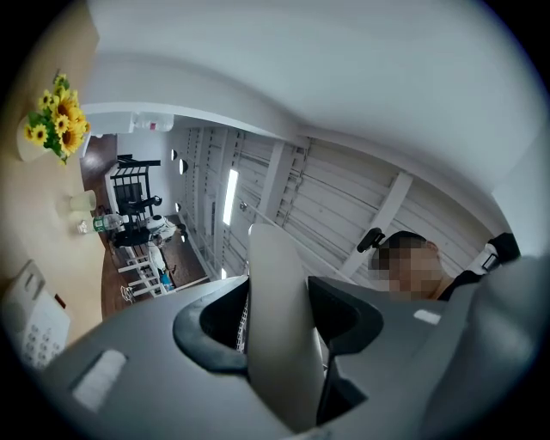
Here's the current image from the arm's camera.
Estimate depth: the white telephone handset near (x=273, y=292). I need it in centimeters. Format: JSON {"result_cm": 8}
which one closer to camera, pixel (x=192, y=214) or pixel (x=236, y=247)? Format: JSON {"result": "pixel (x=236, y=247)"}
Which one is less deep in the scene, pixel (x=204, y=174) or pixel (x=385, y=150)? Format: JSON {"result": "pixel (x=385, y=150)"}
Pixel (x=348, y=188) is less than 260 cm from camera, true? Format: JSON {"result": true}
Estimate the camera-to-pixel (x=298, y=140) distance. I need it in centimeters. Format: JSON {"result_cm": 160}
